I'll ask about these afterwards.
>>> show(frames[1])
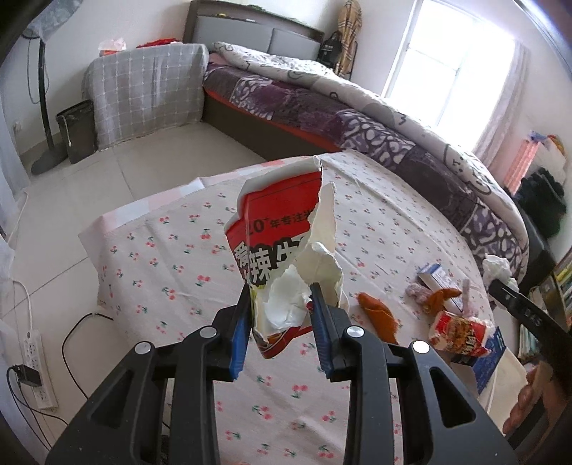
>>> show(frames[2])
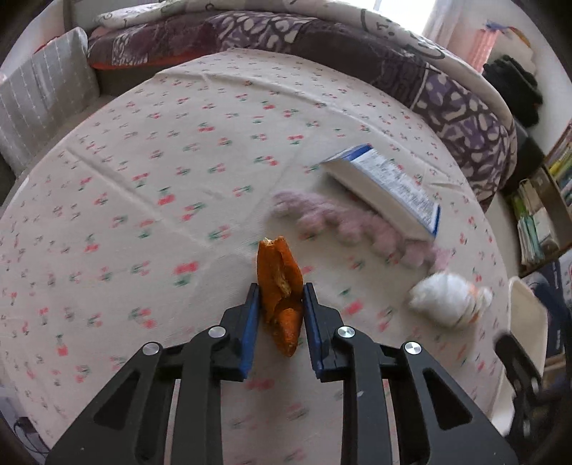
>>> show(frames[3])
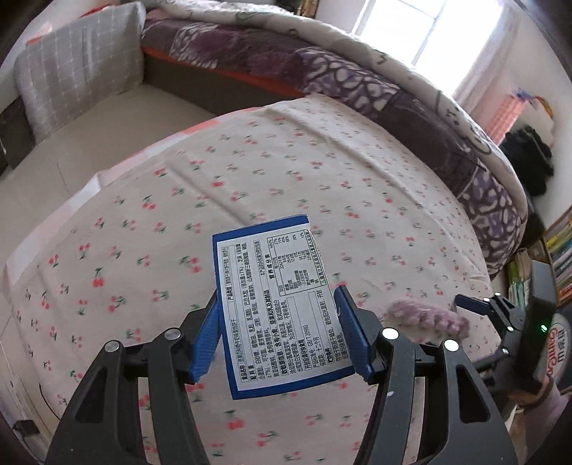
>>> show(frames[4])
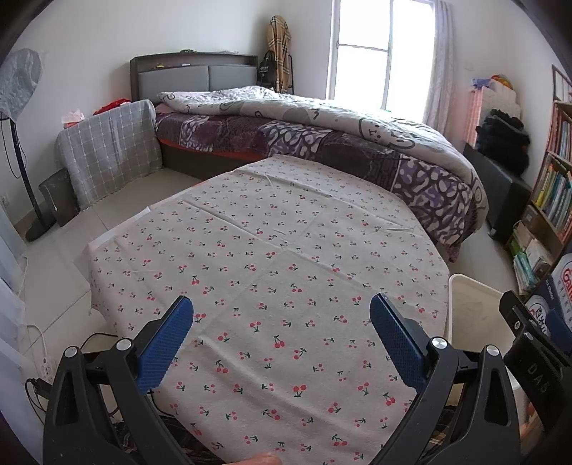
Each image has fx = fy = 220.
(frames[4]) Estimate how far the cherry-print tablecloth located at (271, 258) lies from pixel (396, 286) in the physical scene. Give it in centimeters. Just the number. 20.8
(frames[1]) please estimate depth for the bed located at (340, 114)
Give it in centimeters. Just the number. 63.5
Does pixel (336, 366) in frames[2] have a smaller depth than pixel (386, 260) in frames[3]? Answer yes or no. Yes
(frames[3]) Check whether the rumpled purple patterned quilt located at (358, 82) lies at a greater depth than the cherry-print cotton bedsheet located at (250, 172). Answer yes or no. Yes
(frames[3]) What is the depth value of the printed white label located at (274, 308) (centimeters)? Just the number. 10.3
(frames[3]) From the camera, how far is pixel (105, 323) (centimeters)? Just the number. 12.2
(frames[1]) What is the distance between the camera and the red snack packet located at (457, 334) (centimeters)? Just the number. 19.7
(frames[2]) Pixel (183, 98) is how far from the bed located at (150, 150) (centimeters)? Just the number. 10.1
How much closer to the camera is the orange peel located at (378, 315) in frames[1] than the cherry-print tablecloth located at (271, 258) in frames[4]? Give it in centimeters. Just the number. 12.2
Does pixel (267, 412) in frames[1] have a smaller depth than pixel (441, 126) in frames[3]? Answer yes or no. Yes
